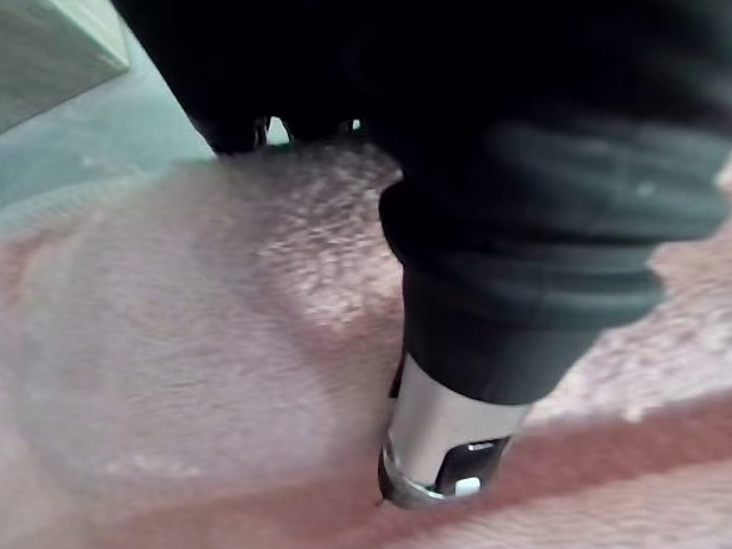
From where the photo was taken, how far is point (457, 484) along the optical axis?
0.249 ft

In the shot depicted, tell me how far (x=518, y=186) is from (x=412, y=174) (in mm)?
18

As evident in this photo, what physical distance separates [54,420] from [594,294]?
0.165 m

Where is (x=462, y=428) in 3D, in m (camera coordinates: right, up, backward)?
(0.018, -0.028, -0.067)

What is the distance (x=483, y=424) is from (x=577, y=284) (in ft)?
0.098

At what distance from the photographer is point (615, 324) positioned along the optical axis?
0.198 ft

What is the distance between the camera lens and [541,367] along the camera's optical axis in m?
0.066

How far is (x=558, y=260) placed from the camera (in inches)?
2.21

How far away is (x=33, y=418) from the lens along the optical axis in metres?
0.131

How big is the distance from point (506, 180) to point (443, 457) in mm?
52

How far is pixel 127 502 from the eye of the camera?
12.0 cm

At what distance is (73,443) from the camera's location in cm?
12.6

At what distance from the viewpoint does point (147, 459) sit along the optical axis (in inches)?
4.61

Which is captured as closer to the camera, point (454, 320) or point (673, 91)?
point (673, 91)

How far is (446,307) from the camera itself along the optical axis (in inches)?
2.54

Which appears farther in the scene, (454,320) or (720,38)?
(454,320)

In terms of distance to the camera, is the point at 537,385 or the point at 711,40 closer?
the point at 711,40

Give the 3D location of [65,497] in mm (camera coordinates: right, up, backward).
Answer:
(-103, -76, -127)

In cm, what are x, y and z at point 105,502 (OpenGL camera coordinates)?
(-8.6, -7.5, -12.3)
